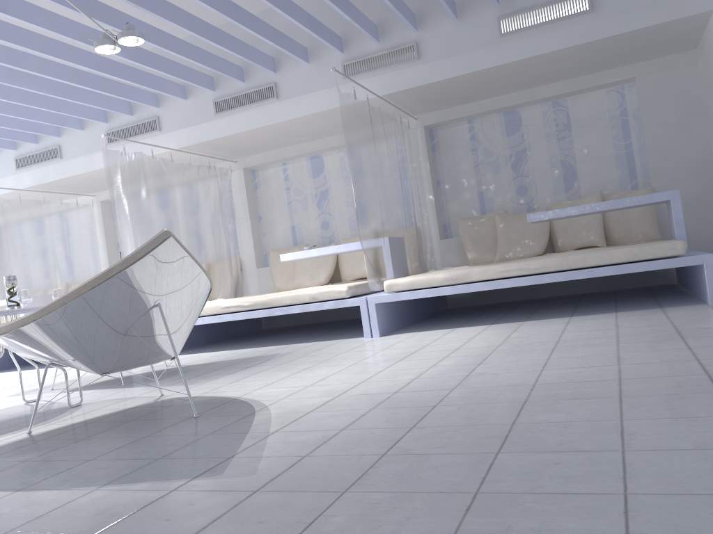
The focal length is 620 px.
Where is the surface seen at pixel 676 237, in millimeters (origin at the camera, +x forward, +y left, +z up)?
(4394, -2277, 211)

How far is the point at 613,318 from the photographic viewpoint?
3.63m

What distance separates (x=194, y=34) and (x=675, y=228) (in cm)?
382

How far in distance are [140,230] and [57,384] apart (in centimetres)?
174

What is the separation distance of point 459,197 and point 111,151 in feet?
11.1

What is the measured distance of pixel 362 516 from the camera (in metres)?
1.20

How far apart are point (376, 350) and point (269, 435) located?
5.86 feet

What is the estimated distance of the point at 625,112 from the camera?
5776 millimetres

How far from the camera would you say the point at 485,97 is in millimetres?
6004

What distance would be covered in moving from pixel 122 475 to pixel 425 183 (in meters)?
5.02

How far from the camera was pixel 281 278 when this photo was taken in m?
6.87

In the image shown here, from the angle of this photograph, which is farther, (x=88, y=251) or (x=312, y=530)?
(x=88, y=251)

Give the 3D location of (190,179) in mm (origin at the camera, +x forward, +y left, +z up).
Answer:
(6384, 1717, 903)

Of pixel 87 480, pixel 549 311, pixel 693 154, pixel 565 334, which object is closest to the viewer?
pixel 87 480

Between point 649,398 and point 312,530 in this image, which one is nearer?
point 312,530

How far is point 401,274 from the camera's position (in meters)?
5.14

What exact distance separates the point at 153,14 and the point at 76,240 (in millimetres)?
4214

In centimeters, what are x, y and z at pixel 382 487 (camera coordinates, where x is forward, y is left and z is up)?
(135, -6, -48)

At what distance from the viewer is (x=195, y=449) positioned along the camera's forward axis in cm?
192

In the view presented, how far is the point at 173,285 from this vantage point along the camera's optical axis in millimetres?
2565

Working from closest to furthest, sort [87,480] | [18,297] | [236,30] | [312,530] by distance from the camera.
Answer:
[312,530], [87,480], [18,297], [236,30]

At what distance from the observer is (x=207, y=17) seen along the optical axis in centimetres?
584

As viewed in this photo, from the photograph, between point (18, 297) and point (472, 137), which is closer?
point (18, 297)
